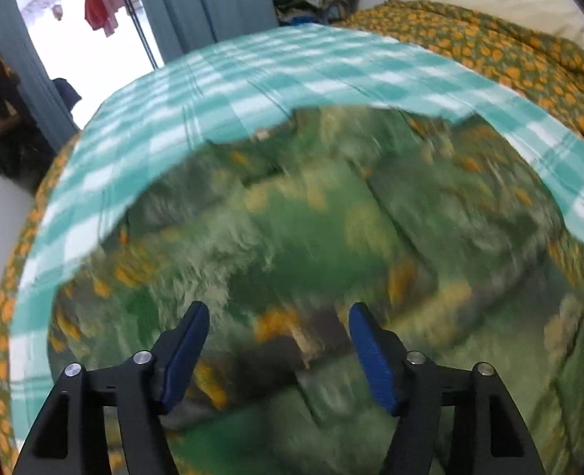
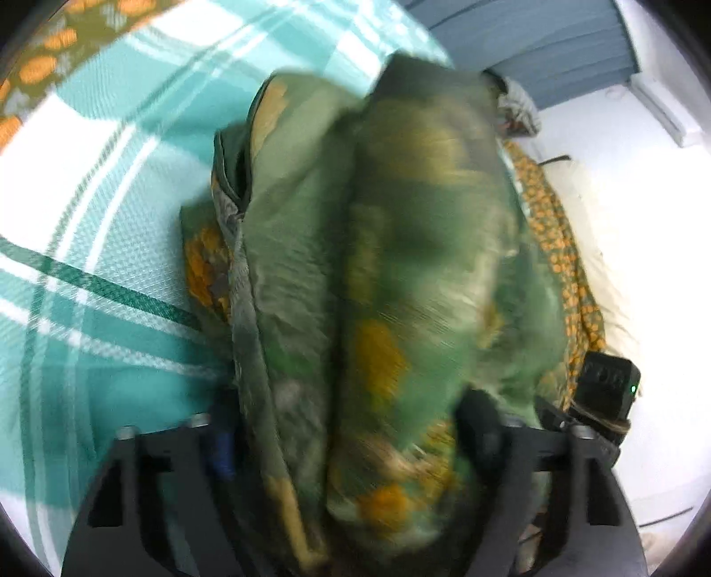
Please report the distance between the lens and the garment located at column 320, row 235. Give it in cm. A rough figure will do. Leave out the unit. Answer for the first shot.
22
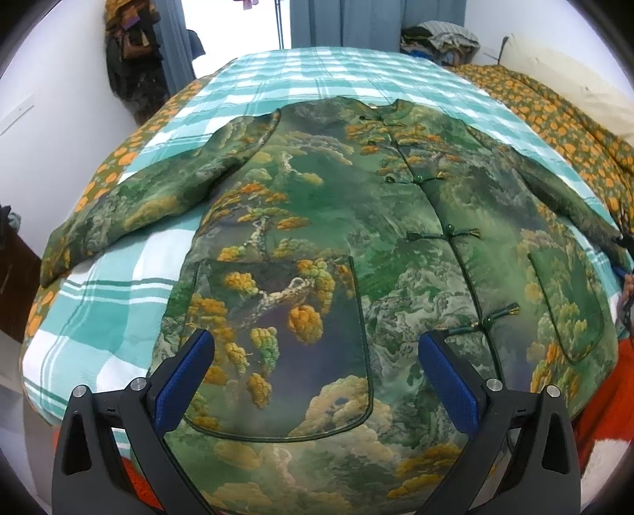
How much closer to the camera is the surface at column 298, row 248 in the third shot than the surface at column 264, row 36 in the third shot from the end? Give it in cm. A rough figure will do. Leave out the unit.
83
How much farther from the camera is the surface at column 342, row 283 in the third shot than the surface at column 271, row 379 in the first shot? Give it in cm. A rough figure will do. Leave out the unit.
3
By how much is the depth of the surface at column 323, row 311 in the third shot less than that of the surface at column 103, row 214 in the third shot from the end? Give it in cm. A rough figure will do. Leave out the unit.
17
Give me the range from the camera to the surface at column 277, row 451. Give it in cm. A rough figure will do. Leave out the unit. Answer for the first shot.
12
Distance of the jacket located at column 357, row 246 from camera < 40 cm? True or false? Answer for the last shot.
True
